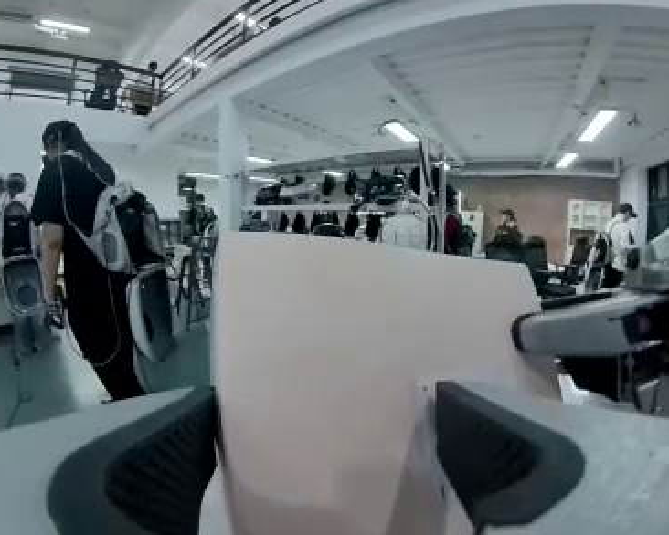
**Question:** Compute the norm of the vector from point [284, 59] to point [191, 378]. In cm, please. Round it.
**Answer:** Just about 282 centimetres.

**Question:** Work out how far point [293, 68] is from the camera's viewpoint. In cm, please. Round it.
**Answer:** 215 centimetres or so.

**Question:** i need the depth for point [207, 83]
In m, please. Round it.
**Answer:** 2.72 metres.

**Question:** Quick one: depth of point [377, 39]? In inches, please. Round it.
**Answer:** Close to 68 inches.

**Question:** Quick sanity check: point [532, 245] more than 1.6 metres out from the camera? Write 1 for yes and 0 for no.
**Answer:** 1

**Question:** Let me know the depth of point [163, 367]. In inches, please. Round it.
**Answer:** Roughly 71 inches from the viewpoint.

